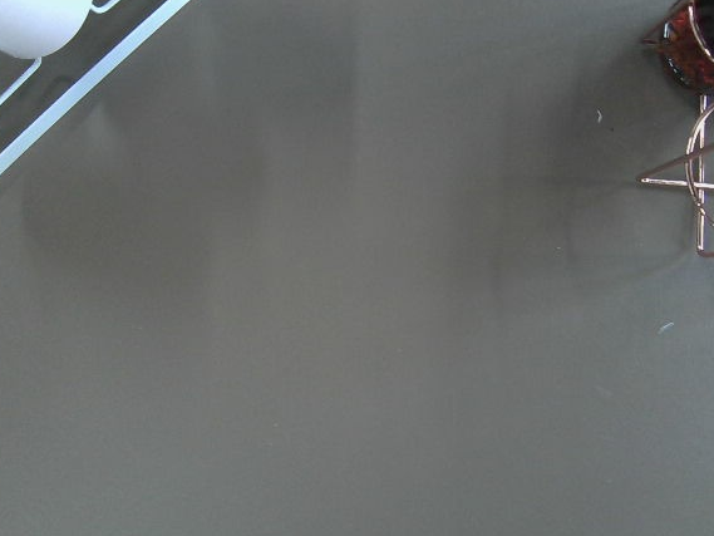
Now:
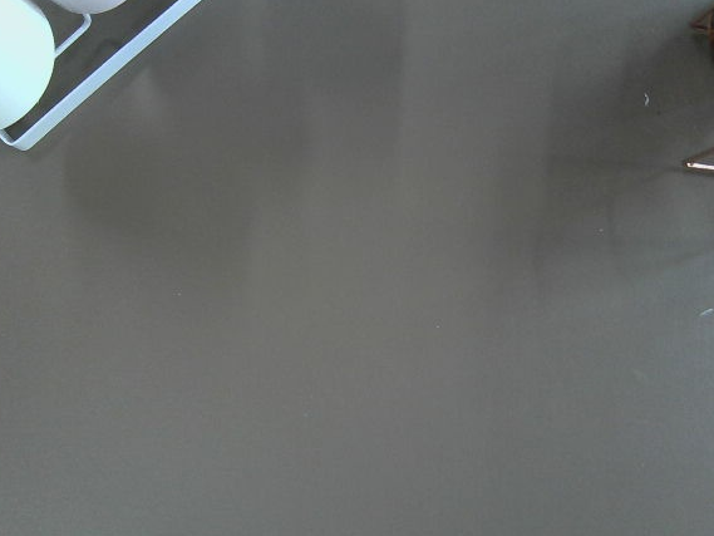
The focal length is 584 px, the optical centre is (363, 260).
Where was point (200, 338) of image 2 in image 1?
[161, 372]
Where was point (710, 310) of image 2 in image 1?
[670, 324]
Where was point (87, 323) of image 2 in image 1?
[48, 361]
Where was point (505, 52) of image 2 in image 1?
[456, 74]
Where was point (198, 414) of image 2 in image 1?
[163, 449]
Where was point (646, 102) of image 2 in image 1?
[599, 118]
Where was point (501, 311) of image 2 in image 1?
[462, 333]
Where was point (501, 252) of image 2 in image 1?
[460, 274]
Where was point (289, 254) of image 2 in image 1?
[248, 284]
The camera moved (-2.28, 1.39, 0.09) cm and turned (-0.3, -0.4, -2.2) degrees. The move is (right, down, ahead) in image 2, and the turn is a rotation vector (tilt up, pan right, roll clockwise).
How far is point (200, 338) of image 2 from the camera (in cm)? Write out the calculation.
Match in image 1: (161, 372)
Lens distortion: small
Corrected for the turn = (161, 372) rotated by (0.3, 0.4, 2.2) degrees = (162, 361)
Parallax in x = 162 - 200 = -38 px
Pixels from centre = 162 - 363 = -201 px
Depth = (focal length * move right - pixels from centre * move ahead) / parallax = (584 * (-2.28) - (-201) * 0.09) / (-38) = (-1331.52 - (-18.09)) / (-38) = -1313.43 / (-38) = 34.6 cm
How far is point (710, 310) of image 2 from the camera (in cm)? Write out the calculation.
Match in image 1: (670, 324)
Lens distortion: small
Corrected for the turn = (670, 324) rotated by (0.3, 0.4, 2.2) degrees = (672, 333)
Parallax in x = 672 - 710 = -38 px
Pixels from centre = 672 - 363 = 309 px
Depth = (focal length * move right - pixels from centre * move ahead) / parallax = (584 * (-2.28) - 309 * 0.09) / (-38) = (-1331.52 - 27.81) / (-38) = -1359.33 / (-38) = 35.8 cm
